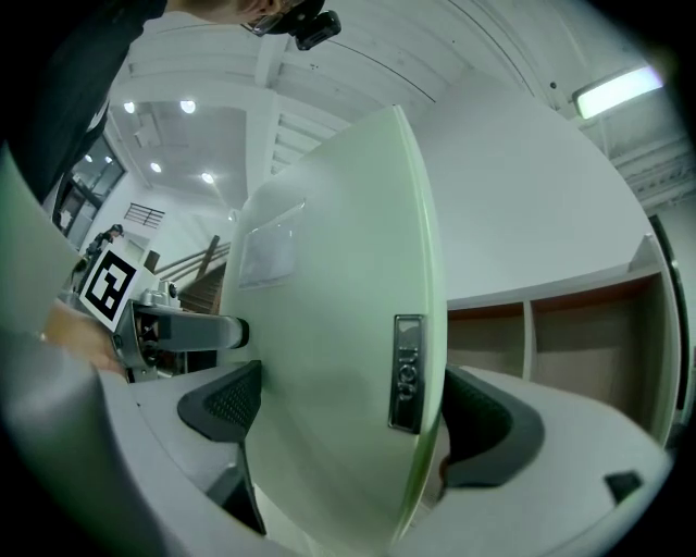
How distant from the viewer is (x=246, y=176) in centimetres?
186.1

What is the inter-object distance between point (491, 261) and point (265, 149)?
2323 mm

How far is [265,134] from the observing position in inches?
52.06

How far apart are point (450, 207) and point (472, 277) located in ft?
1.076

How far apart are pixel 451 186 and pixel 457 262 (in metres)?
0.372

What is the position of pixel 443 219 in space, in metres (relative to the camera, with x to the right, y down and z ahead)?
(0.403, -0.250, 0.619)

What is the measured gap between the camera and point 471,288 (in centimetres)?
45.5

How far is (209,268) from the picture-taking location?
3549 millimetres

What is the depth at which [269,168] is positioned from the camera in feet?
6.006

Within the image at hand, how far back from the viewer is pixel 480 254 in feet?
1.502

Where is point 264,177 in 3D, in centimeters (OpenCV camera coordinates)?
(-114.8, -138.7, 192.4)

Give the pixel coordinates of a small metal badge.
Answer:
[407, 374]

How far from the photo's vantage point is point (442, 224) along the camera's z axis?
0.624 m

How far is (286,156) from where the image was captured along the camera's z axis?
1.716 m
